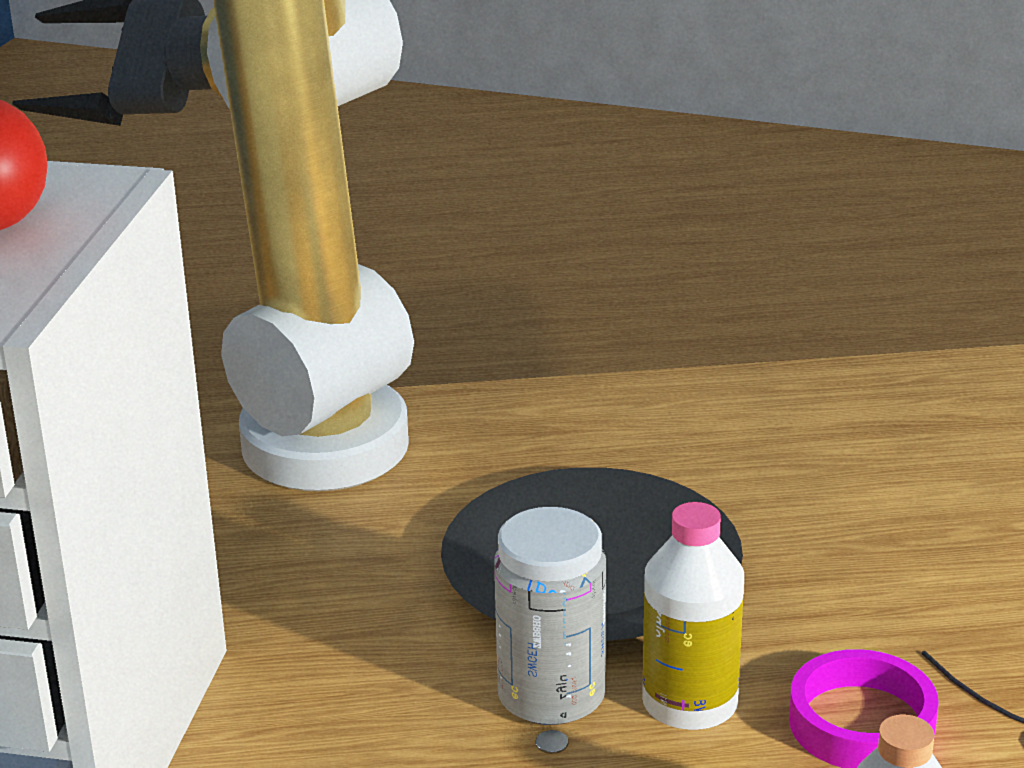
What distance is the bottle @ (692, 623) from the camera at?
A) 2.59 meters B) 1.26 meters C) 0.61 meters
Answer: B) 1.26 meters
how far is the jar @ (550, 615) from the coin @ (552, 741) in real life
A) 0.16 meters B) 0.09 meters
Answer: B) 0.09 meters
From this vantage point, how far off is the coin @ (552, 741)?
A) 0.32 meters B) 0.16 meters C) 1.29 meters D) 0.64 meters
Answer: C) 1.29 meters
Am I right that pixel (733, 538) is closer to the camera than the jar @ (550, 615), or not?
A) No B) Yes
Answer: A) No
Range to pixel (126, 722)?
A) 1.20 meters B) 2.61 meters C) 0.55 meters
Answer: A) 1.20 meters
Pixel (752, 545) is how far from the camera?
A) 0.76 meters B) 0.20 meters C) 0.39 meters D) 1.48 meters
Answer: D) 1.48 meters
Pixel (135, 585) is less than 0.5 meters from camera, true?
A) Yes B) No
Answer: B) No
